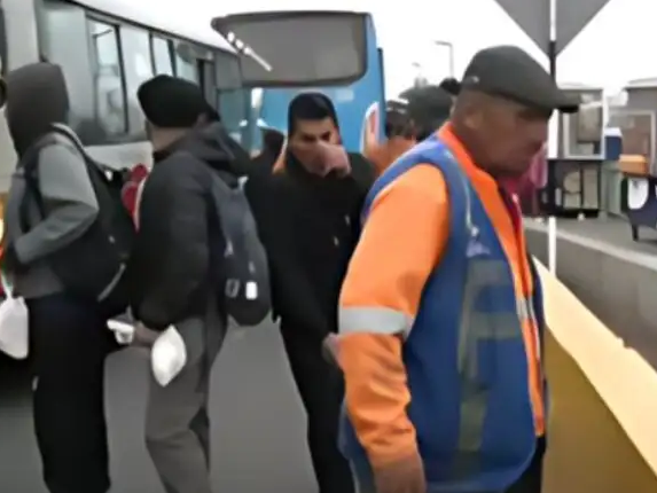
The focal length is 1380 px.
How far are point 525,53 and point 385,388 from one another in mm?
762

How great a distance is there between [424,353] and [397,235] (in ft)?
0.78

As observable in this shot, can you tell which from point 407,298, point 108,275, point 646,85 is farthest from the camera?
point 646,85

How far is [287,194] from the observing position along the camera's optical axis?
14.2 feet

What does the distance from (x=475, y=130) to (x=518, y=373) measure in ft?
1.57

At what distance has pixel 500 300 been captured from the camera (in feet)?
8.60

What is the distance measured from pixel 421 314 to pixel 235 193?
1.82 metres

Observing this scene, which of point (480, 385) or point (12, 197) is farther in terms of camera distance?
point (12, 197)

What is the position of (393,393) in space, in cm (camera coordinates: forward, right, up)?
(249, 12, -27)

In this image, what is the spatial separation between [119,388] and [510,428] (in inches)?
76.5

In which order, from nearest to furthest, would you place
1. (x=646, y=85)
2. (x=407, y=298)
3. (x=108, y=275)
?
(x=407, y=298) < (x=108, y=275) < (x=646, y=85)

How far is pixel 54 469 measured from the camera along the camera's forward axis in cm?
438

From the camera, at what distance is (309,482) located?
464 centimetres

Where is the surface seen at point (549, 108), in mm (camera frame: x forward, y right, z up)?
(2648, 426, 266)

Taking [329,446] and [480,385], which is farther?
[329,446]

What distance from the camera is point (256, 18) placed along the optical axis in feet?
20.1

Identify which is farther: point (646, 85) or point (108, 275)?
point (646, 85)

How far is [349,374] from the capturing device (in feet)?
8.23

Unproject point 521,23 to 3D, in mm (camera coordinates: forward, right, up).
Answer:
(5690, 796, 922)

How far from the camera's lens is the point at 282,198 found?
4320 mm

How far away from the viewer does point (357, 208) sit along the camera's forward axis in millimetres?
4262

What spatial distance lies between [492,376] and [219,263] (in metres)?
1.77

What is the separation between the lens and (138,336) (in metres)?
4.21
